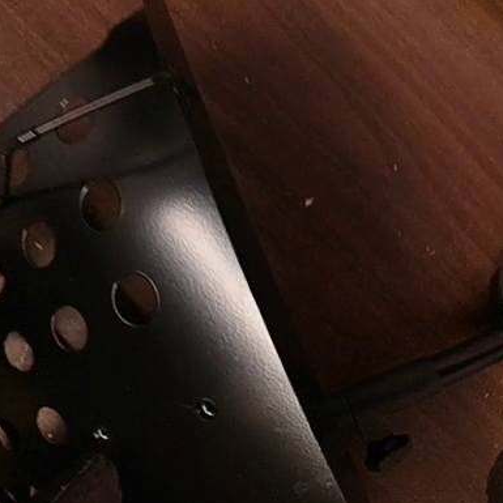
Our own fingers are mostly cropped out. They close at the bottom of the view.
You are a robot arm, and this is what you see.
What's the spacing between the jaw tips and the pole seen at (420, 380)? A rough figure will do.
Close to 5 inches.
